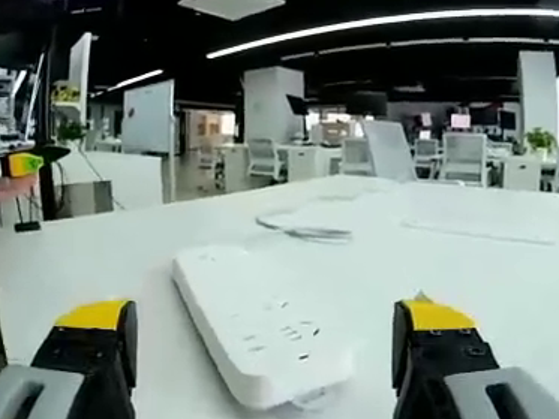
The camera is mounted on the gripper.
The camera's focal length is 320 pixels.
* **the point at x=378, y=159 range from camera:** 56.3 inches
* **line length the point at x=480, y=255 to the point at x=319, y=361:** 13.8 inches
* **farther from viewpoint the point at x=505, y=75 vs the point at x=83, y=186:** The point at x=505, y=75
* **the point at x=336, y=208 z-depth:** 27.1 inches
* **farther one between the point at x=319, y=361 and the point at x=480, y=255:** The point at x=480, y=255
* **measured depth of the point at x=219, y=355:** 6.6 inches
* **measured distance the point at x=505, y=75 to the point at x=83, y=186:** 248.7 inches
* **measured distance the point at x=336, y=208 to the point at x=219, y=355:** 21.6 inches
